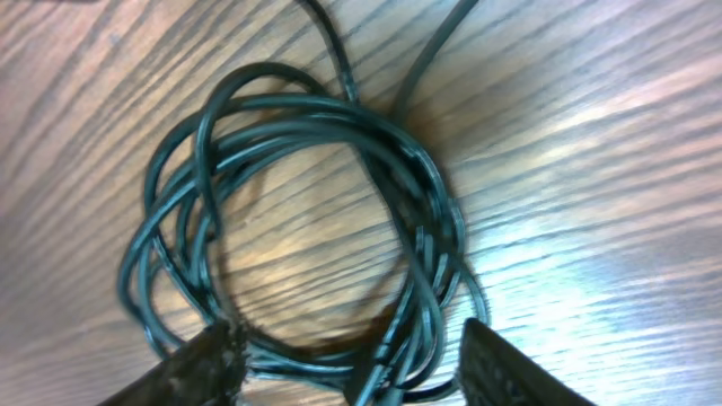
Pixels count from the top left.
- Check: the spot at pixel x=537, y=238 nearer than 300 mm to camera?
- Yes
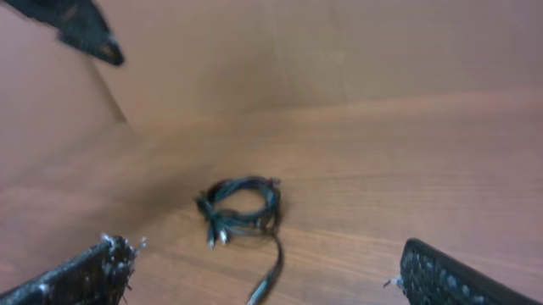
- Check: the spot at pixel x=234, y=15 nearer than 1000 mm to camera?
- Yes
